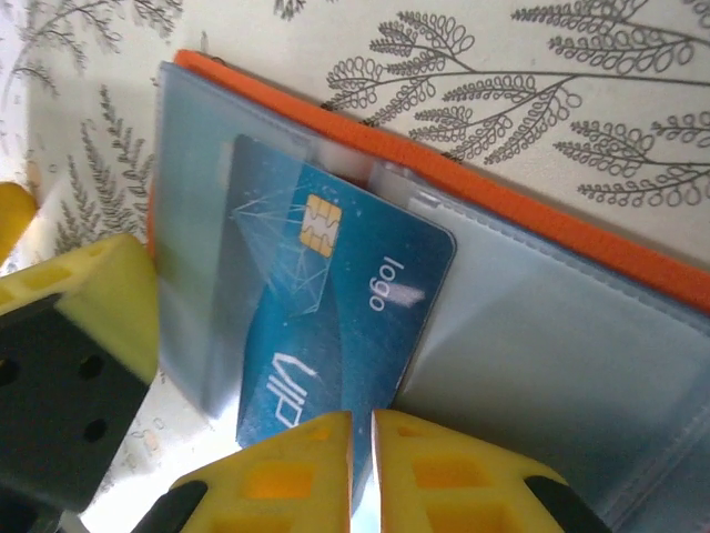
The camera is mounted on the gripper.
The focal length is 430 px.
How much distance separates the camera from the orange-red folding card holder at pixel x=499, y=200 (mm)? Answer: About 75 millimetres.
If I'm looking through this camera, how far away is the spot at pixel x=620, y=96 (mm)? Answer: About 64 millimetres.
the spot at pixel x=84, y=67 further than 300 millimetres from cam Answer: No.
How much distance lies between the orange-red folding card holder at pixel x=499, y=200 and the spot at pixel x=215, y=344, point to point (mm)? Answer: About 92 millimetres.
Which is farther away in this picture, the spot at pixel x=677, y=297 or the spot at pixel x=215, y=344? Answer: The spot at pixel x=215, y=344.
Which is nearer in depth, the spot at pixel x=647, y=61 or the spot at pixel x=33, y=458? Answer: The spot at pixel x=647, y=61.
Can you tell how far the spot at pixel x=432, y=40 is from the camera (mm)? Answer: About 78 millimetres.
